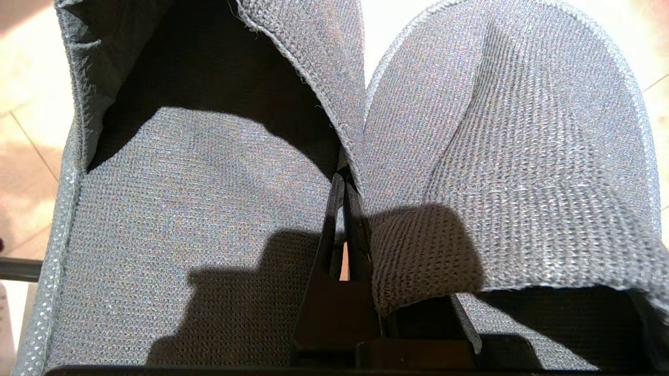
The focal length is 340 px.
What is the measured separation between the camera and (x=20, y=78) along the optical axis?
0.563m

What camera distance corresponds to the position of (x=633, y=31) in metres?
0.618

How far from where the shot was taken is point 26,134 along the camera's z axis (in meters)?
0.561

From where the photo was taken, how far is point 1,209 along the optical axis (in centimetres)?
55.4

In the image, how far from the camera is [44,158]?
560mm

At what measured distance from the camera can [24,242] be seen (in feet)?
1.814

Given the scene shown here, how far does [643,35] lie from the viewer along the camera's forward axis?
618 millimetres

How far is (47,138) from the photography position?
1.844 ft

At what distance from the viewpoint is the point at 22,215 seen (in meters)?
0.555
